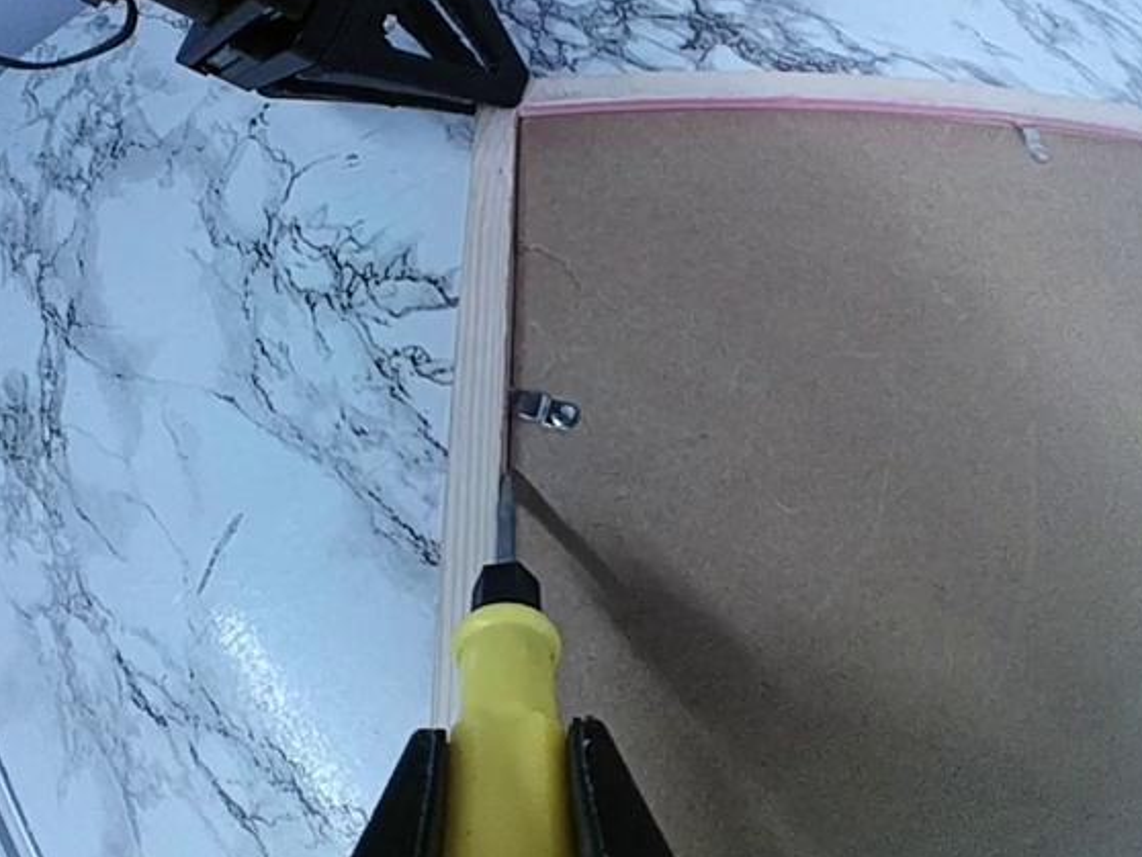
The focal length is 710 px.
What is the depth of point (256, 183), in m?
0.261
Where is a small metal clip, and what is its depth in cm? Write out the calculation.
Position in the image: (541, 408)
Edges: (512, 399), (580, 421)
Apparent size = √((580 - 512)² + (421 - 399)²) = 71 px
Actual size ≈ 1.9 cm
Depth = focal length × actual size / apparent size = 710 × 1.9 / 71 = 19.0 cm
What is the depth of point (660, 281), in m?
0.198
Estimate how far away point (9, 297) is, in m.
0.267
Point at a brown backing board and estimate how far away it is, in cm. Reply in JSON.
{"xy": [854, 571], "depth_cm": 15.7}
